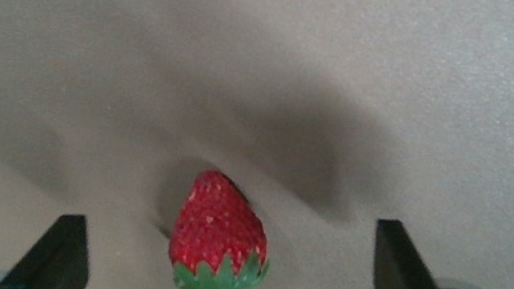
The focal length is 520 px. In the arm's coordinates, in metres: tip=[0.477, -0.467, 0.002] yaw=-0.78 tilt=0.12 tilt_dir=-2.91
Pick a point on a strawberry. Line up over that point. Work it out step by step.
Strawberry: pixel (217, 243)
Spot straight below the gripper: (232, 263)
Offset right in the picture ≈ -0.002 m
Offset up in the picture ≈ 0.015 m
Picture right, in the arm's axes = (cos(yaw), sin(yaw)) = (cos(-0.78), sin(-0.78)) = (0.711, -0.703)
Picture up, in the arm's axes = (-sin(yaw), cos(yaw)) = (0.703, 0.711)
Move = offset right × picture right + offset up × picture up = -0.002 × (0.711, -0.703) + 0.015 × (0.703, 0.711) = (0.009, 0.012) m
New position = tip + move = (0.477, -0.467) + (0.009, 0.012) = (0.486, -0.455) m
Length of the move = √(0.009² + 0.012²) = 0.015 m
Lined up before moving (within 0.02 m)? 0.015 < 0.02, so yes
